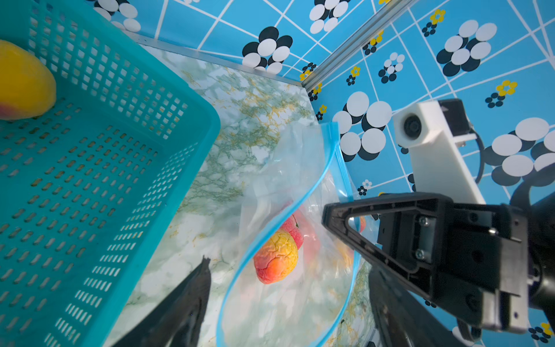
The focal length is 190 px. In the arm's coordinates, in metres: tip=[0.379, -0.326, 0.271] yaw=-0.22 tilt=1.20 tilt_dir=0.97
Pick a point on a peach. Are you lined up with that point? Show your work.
Peach: at (275, 259)
Spot straight below the gripper: (152, 289)
Error right in the image ≈ 0.097 m
Error up in the image ≈ 0.028 m
Image right, in the arm's axes = (cos(yaw), sin(yaw)) = (cos(-0.22), sin(-0.22)) = (0.976, -0.218)
Image up, in the arm's axes = (-sin(yaw), cos(yaw)) = (0.218, 0.976)
Move = error right · image right + error up · image up = 0.097 · (0.976, -0.218) + 0.028 · (0.218, 0.976) = (0.101, 0.006) m
Goal = tip + move = (0.379, -0.326) + (0.101, 0.006) = (0.480, -0.320) m
Distance to move = √(0.101² + 0.006²) = 0.101 m
Lined up (within 0.02 m)? 0.101 ≥ 0.02, so no
